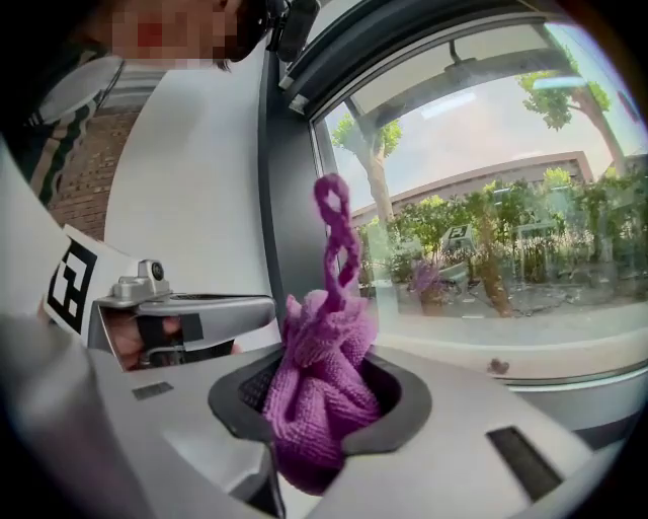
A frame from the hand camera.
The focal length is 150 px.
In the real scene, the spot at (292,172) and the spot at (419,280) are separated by 11 inches, point to point.
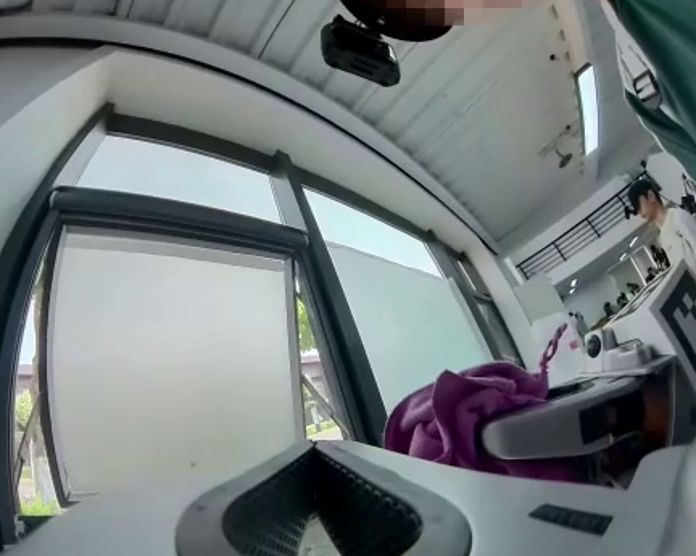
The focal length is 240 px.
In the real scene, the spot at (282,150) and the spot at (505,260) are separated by 158 inches, point to point.
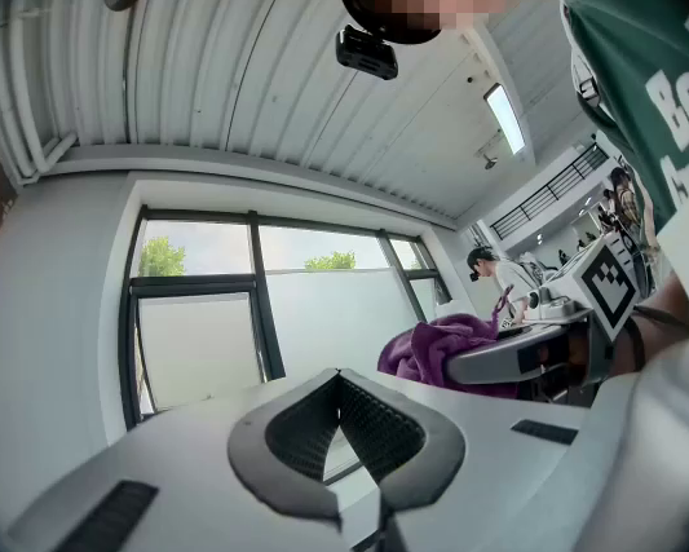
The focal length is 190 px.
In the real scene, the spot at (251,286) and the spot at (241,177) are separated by 35 inches, point to point.
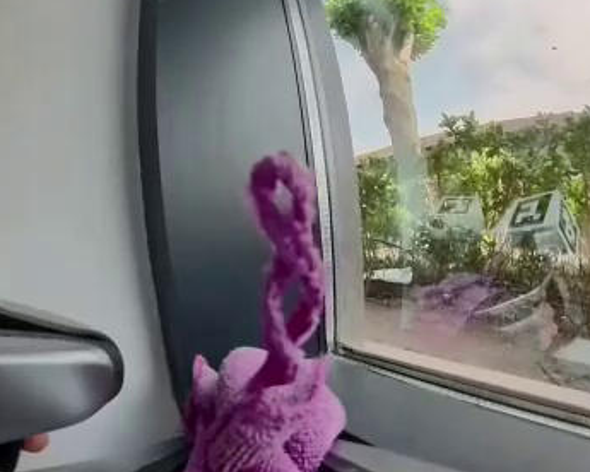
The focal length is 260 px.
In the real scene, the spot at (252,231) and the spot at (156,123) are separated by 3 inches, point to point.
